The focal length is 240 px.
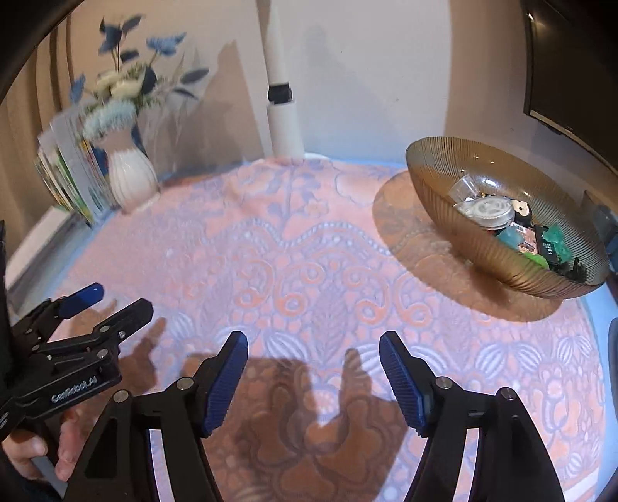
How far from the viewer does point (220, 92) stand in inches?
12.71

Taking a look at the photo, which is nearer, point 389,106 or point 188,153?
point 389,106

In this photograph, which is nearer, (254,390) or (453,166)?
(254,390)

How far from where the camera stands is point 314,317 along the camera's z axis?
175 millimetres

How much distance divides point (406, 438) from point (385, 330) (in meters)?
0.078

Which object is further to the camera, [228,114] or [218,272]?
[228,114]

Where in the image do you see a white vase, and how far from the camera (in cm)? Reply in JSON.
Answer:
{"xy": [131, 181], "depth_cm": 29.1}

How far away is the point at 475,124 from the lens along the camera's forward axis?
10.41 inches

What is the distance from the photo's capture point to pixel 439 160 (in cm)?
24.5

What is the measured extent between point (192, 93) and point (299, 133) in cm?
24.9

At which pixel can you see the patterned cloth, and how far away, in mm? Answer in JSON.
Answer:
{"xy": [309, 270], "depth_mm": 206}

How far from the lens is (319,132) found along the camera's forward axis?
36.0 cm

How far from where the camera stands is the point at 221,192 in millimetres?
315

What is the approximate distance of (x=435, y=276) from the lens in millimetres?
187

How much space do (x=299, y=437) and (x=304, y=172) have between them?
11.68 inches

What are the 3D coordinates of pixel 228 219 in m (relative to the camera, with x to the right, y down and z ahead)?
(-0.100, -0.064, 0.272)

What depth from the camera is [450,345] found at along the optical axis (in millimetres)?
145

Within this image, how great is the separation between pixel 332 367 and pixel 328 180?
229mm

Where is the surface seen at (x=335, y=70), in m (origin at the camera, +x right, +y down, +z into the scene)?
(0.036, -0.316, 0.269)

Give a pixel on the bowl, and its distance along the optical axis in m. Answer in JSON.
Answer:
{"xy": [463, 231], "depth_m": 0.139}
